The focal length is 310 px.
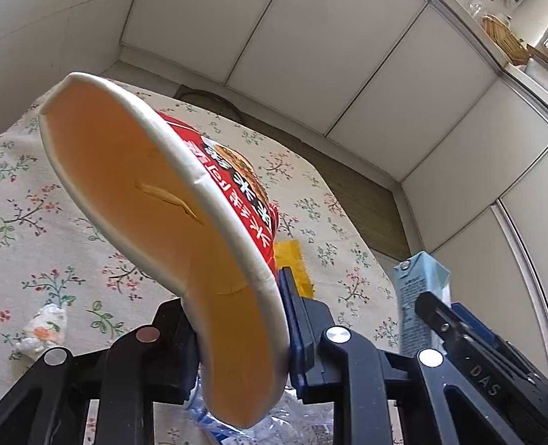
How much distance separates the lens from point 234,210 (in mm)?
71

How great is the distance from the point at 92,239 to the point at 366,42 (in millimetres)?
916

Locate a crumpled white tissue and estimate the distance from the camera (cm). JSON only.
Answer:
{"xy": [42, 332], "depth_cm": 16.6}

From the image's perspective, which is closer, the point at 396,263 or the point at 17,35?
the point at 17,35

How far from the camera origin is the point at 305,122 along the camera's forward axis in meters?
1.04

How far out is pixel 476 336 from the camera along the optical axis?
5.51 inches

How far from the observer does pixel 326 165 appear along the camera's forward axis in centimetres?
111.8

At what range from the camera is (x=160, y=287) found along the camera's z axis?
0.887 ft

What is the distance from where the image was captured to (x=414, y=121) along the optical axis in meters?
1.00

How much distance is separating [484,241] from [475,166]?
0.873 feet

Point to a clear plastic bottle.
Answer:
(295,420)

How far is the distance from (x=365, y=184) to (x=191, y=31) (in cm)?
86.0

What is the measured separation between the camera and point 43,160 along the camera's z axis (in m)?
0.25

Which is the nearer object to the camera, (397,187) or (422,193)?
(422,193)

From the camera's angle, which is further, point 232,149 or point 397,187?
point 397,187

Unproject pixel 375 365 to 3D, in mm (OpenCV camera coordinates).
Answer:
(25, 35, 67)

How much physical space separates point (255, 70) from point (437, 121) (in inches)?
27.11

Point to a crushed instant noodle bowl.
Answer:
(164, 224)

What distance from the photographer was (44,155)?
0.25 metres

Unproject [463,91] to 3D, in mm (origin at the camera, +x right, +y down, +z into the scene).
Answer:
(700, -452, 885)
